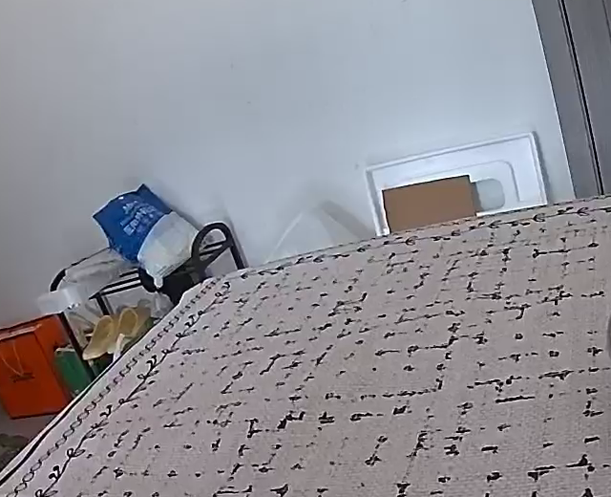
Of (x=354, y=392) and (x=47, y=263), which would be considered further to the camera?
(x=47, y=263)

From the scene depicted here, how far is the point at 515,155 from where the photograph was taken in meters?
1.78

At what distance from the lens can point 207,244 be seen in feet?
7.21

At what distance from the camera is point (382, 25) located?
1805 millimetres

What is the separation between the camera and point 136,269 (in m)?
2.19

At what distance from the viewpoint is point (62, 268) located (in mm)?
2488

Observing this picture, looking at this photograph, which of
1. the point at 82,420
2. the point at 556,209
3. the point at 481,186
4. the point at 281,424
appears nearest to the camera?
the point at 281,424

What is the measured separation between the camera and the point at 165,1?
1.99m

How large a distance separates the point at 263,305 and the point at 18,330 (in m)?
2.18

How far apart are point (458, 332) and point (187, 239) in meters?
1.76

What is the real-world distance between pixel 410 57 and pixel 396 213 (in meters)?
0.42

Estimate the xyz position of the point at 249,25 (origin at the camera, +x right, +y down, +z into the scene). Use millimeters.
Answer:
(-177, -621, 1933)

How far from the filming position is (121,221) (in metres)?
2.08

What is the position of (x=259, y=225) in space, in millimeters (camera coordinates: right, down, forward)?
(-141, -72, 2155)

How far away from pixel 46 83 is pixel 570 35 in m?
1.62

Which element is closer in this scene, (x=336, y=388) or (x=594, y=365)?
(x=594, y=365)

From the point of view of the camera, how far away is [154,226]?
210.4 centimetres

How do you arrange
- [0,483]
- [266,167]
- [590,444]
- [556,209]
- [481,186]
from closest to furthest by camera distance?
[590,444]
[0,483]
[556,209]
[481,186]
[266,167]

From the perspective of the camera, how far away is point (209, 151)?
2122 mm

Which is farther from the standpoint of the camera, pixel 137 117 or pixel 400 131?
pixel 137 117

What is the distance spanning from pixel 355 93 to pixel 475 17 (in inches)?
14.99

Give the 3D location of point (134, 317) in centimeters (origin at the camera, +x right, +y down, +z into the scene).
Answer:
(-54.9, 20.2, 222.1)

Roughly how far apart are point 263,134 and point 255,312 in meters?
1.48
